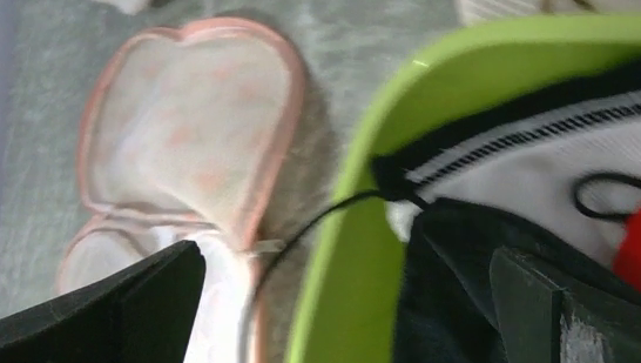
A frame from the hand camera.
pixel x=108, y=122 or pixel x=44, y=280 in front: Pixel x=108, y=122
camera range to pixel x=504, y=34: 16 centimetres
distance from camera to pixel x=143, y=92: 48 centimetres
